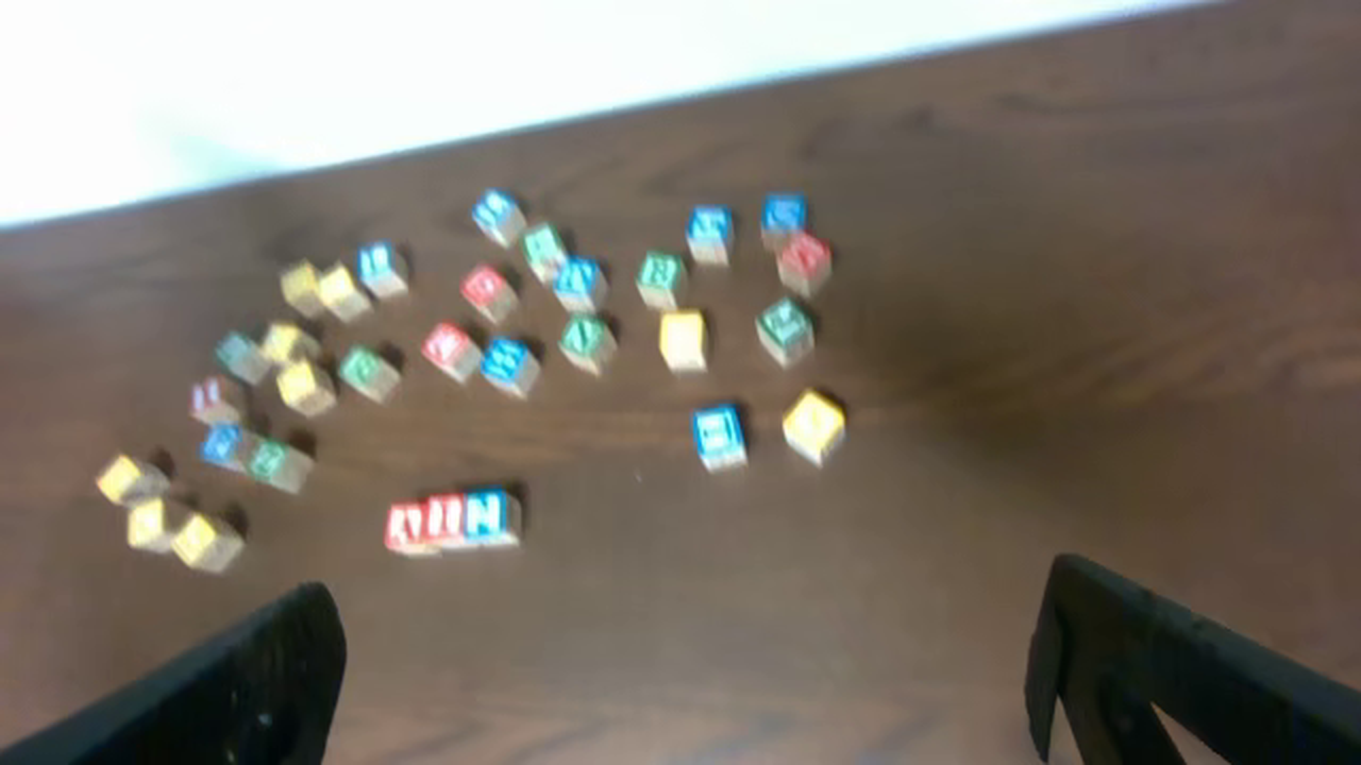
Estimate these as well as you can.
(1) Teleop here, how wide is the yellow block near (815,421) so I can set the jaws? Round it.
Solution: approximately 3 centimeters
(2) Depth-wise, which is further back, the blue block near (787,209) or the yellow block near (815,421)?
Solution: the blue block
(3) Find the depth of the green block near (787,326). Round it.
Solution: approximately 49 centimeters
